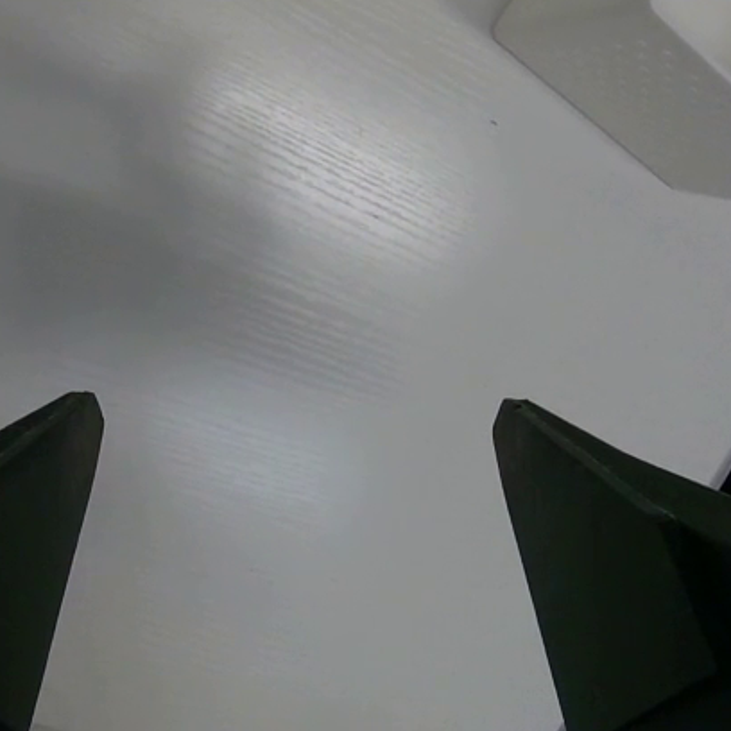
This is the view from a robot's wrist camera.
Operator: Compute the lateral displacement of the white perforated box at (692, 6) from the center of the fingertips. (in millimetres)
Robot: right by 169 millimetres
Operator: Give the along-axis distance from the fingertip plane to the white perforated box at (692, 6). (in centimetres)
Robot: 20.9 centimetres
